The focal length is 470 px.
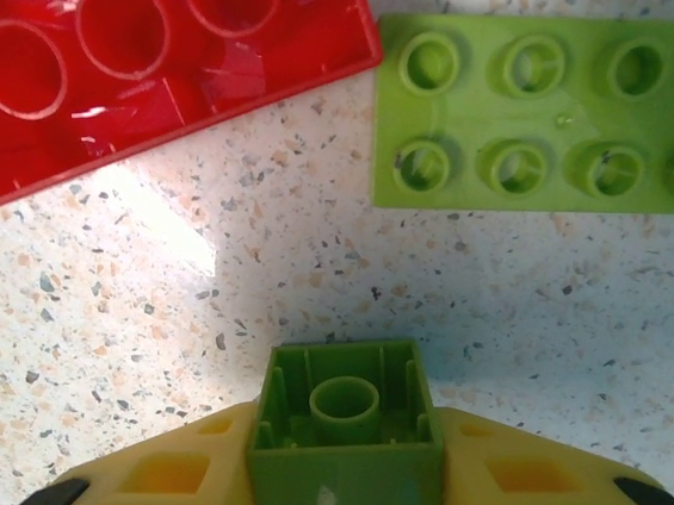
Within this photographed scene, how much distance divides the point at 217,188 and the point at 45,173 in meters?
0.029

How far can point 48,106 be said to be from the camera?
0.225 feet

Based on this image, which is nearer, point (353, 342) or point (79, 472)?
point (79, 472)

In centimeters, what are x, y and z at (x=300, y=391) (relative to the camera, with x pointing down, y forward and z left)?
(3.0, 10.0, 0.8)

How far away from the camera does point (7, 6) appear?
72 mm

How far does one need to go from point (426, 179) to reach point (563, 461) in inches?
1.89

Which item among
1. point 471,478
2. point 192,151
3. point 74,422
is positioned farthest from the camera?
point 74,422

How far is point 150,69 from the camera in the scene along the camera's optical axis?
2.51 inches

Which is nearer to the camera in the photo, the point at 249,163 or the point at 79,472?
the point at 79,472

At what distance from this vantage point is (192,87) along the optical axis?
0.076 metres

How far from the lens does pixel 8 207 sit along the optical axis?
0.308 feet

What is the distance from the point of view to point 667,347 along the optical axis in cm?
10.2

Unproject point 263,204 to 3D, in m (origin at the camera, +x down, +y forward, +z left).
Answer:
(-0.010, 0.093, 0.015)

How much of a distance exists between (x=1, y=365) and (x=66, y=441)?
0.078ft

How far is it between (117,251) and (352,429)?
0.059 meters

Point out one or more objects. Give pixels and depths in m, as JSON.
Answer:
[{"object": "upside-down red lego", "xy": [136, 61], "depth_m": 0.067}, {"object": "small lime green lego", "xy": [345, 436], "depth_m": 0.084}, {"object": "flat green plate", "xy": [542, 114], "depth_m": 0.077}]

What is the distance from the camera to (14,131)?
0.072 meters

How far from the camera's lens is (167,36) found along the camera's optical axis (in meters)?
0.062
